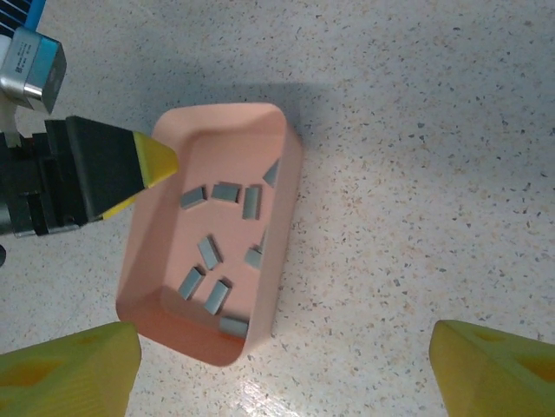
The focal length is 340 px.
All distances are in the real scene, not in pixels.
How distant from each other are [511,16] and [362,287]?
0.646 feet

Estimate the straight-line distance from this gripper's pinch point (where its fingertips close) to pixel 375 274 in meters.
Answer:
0.145

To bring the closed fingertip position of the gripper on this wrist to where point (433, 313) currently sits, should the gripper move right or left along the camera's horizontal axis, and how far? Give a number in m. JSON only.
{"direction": "right", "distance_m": 0.092}

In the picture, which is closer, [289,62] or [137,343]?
[137,343]

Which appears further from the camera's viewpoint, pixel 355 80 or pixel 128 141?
pixel 355 80

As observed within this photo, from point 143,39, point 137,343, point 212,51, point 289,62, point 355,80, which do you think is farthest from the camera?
point 143,39

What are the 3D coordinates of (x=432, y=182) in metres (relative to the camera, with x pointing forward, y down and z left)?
(0.217, -0.019, -0.099)

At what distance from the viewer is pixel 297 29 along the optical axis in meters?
0.289

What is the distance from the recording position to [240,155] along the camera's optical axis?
0.952 ft

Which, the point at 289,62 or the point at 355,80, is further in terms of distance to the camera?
the point at 289,62

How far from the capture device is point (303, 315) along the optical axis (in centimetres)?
24.2

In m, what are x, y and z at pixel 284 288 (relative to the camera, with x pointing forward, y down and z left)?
(0.252, 0.057, -0.004)

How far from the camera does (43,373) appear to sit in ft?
0.226

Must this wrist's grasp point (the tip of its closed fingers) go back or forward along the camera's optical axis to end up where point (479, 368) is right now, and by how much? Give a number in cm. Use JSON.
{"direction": "back", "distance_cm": 2.2}

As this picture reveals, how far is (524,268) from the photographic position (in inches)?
7.35

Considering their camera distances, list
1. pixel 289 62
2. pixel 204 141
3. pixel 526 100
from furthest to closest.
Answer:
pixel 204 141 → pixel 289 62 → pixel 526 100

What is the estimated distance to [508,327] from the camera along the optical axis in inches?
7.29

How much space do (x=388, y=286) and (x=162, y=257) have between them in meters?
0.195

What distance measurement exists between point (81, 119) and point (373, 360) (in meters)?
0.228

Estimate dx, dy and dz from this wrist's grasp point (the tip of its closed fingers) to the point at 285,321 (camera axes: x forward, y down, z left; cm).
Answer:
(15.4, 4.5, -0.4)

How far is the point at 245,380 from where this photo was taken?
0.834 feet

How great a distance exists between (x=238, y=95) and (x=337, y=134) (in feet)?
0.350

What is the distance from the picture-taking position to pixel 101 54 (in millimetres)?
430

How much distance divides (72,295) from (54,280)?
0.042 meters

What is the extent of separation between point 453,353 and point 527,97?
0.620 feet

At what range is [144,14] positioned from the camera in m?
0.401

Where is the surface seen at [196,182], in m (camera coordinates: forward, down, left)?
(0.309, -0.027, 0.075)
